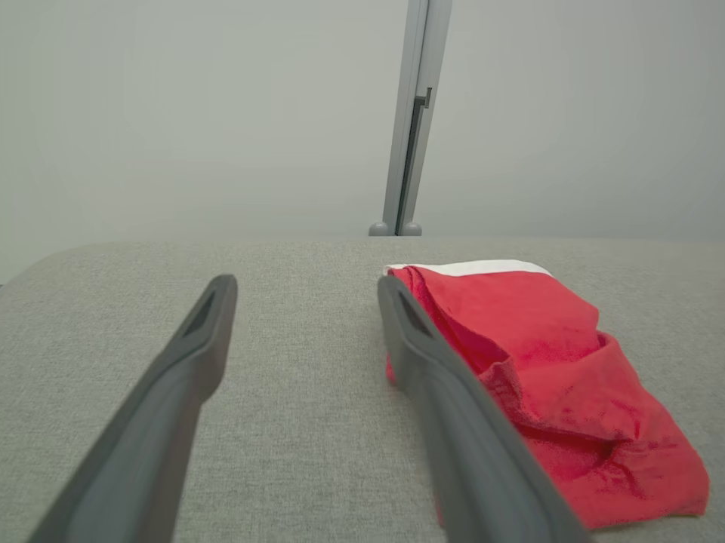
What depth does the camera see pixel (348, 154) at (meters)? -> 0.701m
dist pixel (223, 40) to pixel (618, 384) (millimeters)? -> 673mm
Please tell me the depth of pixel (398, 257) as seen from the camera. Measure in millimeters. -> 417mm
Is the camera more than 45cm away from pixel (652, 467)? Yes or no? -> no
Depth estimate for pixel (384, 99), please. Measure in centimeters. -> 65.3cm
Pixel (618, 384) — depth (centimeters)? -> 22.3cm
